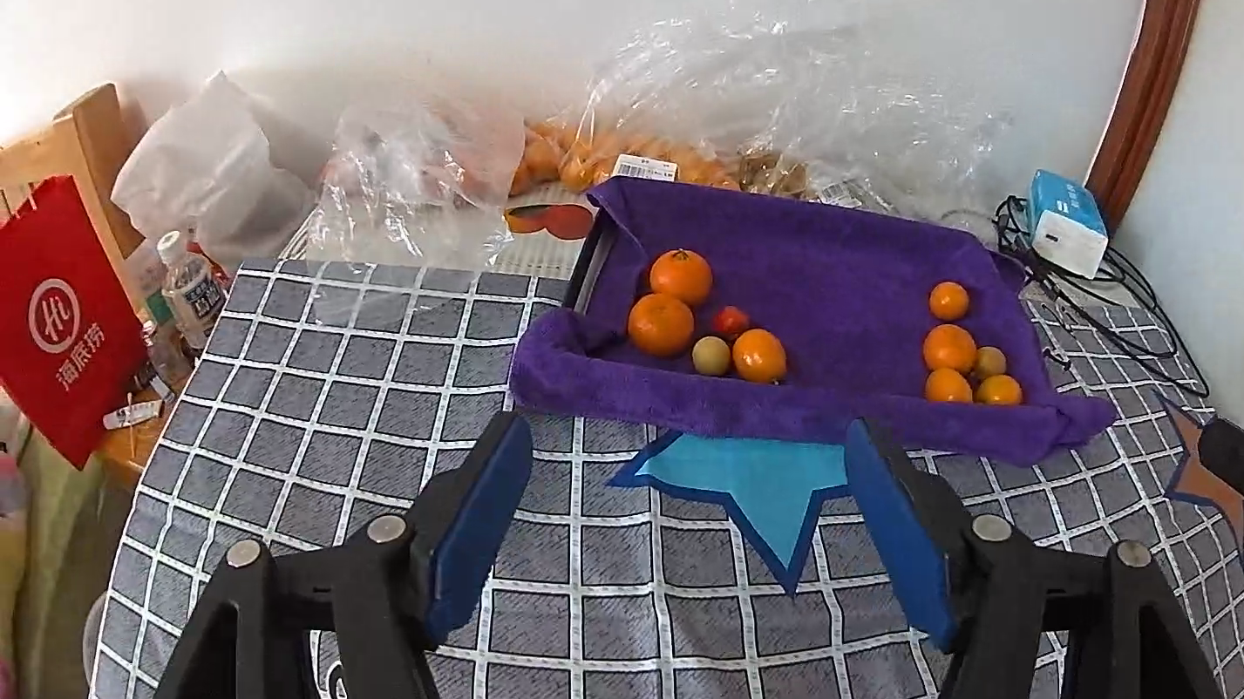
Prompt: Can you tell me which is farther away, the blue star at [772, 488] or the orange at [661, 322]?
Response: the orange

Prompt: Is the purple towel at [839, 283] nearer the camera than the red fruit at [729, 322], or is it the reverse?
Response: the red fruit

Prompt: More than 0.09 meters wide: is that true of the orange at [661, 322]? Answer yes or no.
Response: no

